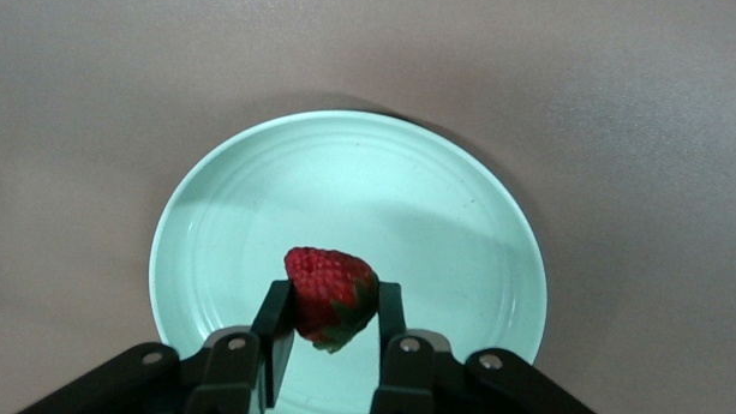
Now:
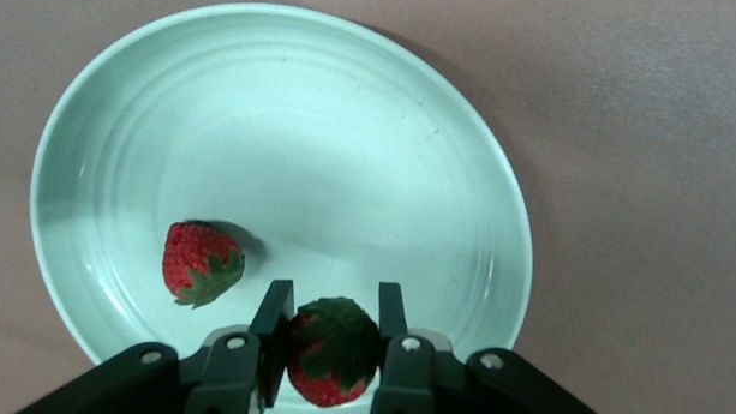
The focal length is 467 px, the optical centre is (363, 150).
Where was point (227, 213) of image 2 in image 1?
hidden
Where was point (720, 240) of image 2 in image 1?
[686, 283]
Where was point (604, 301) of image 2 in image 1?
[598, 331]
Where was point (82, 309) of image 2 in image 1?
[178, 338]
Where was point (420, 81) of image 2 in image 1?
[465, 166]
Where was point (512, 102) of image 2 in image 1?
[528, 178]
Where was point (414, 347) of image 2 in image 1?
on the gripper
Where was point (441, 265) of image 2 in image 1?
[472, 303]
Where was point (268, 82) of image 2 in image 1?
[343, 160]
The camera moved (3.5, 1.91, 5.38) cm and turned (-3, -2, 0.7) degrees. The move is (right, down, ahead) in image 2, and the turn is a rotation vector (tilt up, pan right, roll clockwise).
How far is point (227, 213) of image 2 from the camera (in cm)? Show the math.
Match in image 1: hidden, so can't triangulate
Depth by eye ≈ 20.2 cm
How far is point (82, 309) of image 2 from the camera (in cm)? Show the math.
Match in image 1: (178, 338)
Lens distortion: small
Without the rotation = (178, 338) rotated by (3, 2, -0.7) degrees = (202, 310)
Parallax in x = 202 − 82 = 120 px
Pixels from centre = 202 − 363 = -161 px
Depth = (focal length × move right − pixels from centre × move ahead) / parallax = (467 × 3.5 − (-161) × 5.38) / 120 = (1634.5 − (-866.18)) / 120 = 2500.68 / 120 = 20.8 cm
